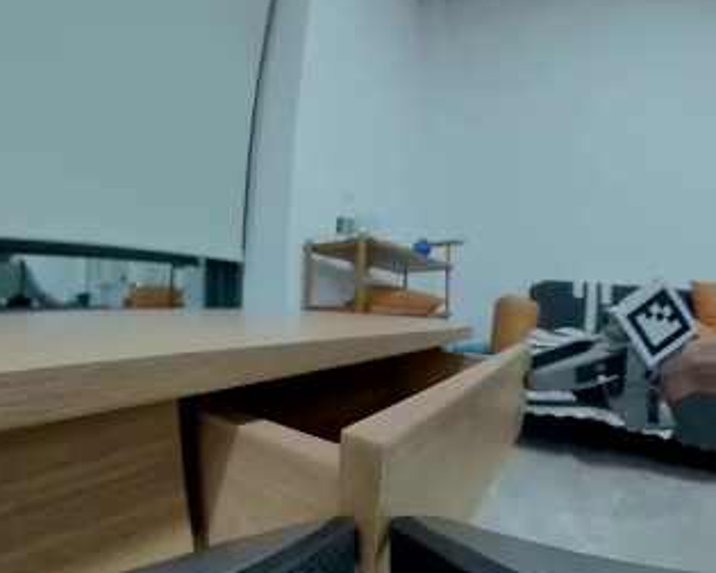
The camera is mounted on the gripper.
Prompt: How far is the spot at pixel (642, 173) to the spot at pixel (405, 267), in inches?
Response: 49.5 inches

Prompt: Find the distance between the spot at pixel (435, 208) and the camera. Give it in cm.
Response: 196.3 centimeters

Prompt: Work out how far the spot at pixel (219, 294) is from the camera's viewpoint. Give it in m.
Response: 1.325 meters

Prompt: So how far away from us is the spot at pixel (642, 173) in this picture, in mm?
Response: 1384 millimeters

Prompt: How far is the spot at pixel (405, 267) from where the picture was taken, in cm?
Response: 154.1 centimeters

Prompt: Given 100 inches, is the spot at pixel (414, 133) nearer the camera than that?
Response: yes

